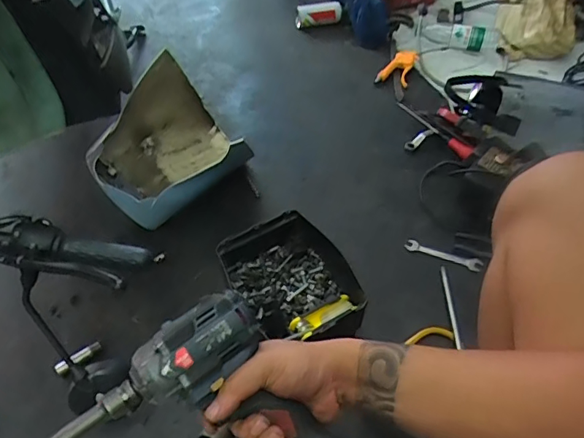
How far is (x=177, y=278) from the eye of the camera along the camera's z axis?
95.1cm

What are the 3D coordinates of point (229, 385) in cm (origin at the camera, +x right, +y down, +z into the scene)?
(-5.4, 14.4, 42.4)

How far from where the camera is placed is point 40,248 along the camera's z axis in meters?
0.638

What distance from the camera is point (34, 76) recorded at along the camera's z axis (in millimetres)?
694

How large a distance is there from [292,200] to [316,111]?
11.94 inches

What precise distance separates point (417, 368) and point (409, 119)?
873 millimetres

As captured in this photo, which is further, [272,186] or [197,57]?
[197,57]

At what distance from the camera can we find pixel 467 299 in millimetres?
901

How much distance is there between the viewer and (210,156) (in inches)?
43.41

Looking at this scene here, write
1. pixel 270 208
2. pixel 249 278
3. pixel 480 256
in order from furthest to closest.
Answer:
pixel 270 208, pixel 480 256, pixel 249 278

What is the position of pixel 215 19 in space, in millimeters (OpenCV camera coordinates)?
(-231, -597, 1467)

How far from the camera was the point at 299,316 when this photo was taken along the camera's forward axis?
0.763 meters

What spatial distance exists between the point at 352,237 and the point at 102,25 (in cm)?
64.3

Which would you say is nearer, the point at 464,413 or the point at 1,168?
the point at 464,413

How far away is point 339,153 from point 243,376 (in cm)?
86.5

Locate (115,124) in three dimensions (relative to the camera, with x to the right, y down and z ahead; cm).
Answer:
(-34.3, -18.3, 94.9)

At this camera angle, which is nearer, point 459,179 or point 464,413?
point 464,413

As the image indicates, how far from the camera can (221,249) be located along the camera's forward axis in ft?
2.644

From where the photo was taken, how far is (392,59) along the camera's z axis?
1.273 meters

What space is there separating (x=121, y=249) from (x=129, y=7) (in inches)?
42.92

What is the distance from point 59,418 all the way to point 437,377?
2.111ft

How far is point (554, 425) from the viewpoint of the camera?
1.243 feet

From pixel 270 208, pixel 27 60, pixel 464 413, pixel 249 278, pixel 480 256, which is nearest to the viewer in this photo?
pixel 464 413
